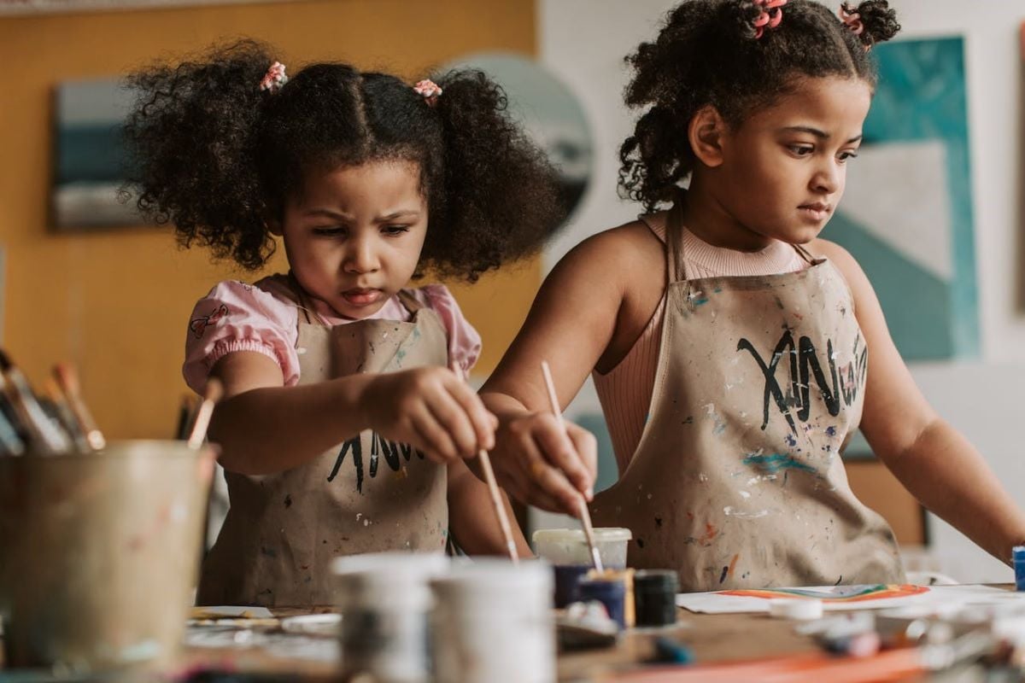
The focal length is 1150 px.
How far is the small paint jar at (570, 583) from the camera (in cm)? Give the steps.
Edges: (563, 564), (563, 608)
True span parallel to the image plane ≈ 3.7 cm
Span in pixels = 608 - 564 = 44 px
Distance = focal length · true span / span in pixels = 1150 · 3.7 / 44 = 96.7 cm
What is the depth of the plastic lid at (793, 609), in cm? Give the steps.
Edges: (768, 609), (823, 609)
True span parallel to the image plane ≈ 4.5 cm
Span in pixels = 823 - 768 = 55 px
Distance = focal length · true span / span in pixels = 1150 · 4.5 / 55 = 94.1 cm
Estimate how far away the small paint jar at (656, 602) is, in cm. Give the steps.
Edges: (656, 569), (656, 627)
True span parallel to the image plane ≈ 4.6 cm
Span in pixels = 627 - 569 = 58 px
Distance = focal length · true span / span in pixels = 1150 · 4.6 / 58 = 91.2 cm
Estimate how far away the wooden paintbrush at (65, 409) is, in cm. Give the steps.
Edges: (46, 382), (84, 452)
True span parallel to the image plane ≈ 5.1 cm
Span in pixels = √((84 - 46)² + (452 - 382)²) = 80 px
Distance = focal length · true span / span in pixels = 1150 · 5.1 / 80 = 73.3 cm
